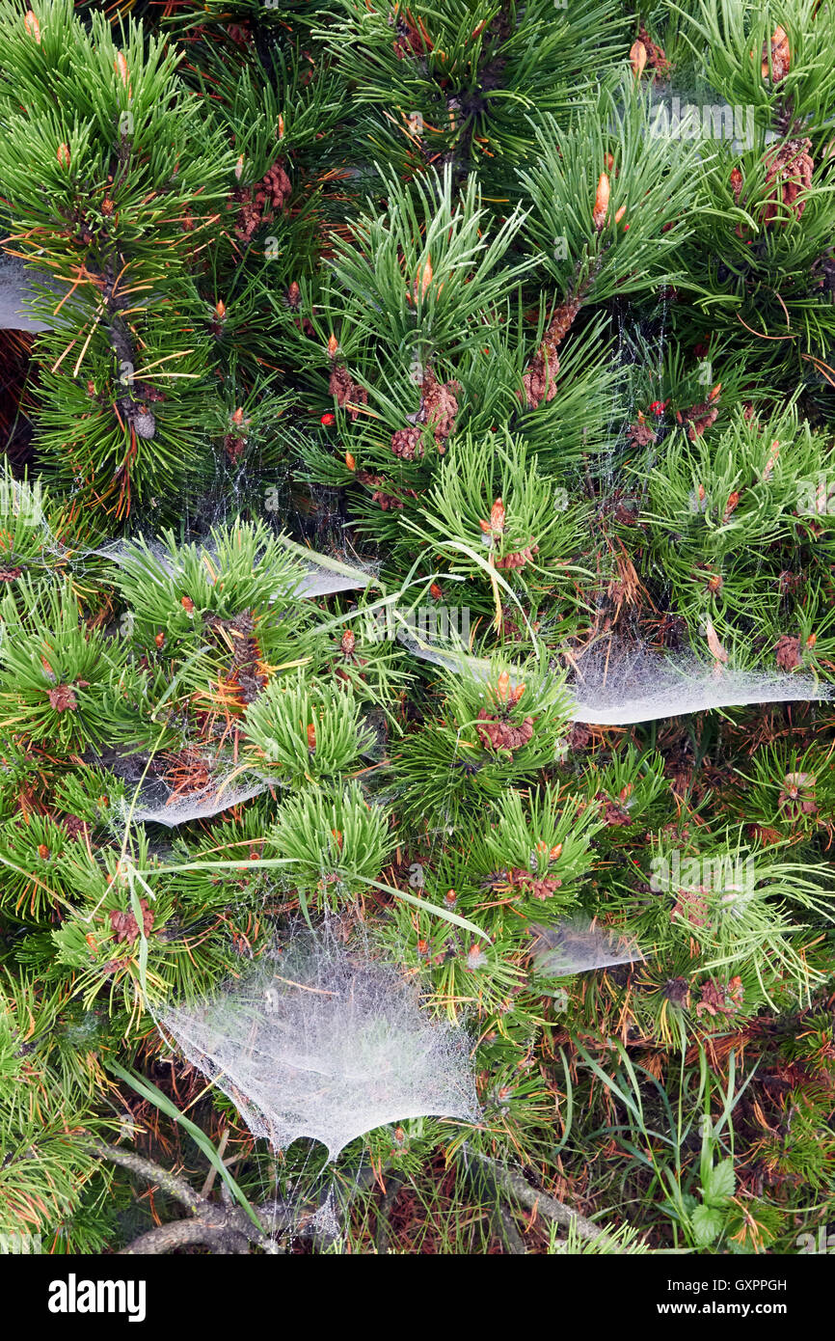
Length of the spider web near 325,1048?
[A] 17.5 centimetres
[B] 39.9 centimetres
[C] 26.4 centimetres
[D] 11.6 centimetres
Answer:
A
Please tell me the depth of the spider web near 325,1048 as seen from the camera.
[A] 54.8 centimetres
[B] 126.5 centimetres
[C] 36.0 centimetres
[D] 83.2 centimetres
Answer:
A
